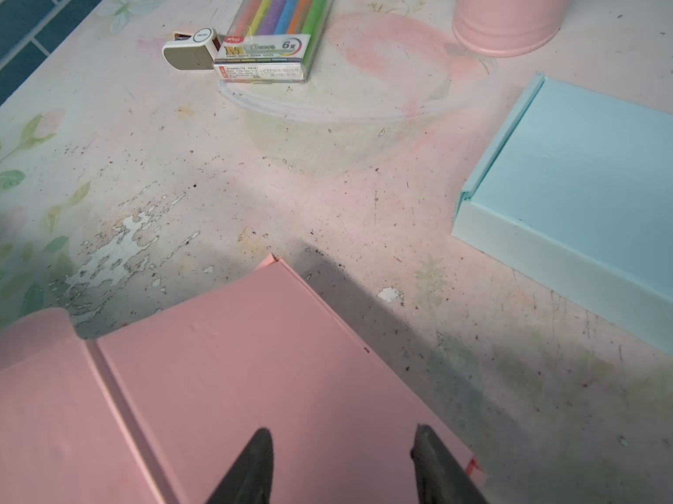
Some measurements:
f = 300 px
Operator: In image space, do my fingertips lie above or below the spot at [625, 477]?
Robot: above
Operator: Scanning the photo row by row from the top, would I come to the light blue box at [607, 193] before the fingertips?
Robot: yes
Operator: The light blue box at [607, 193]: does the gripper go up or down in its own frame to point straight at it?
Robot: up
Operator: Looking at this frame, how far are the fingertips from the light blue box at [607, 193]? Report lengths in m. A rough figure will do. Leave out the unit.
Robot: 0.19
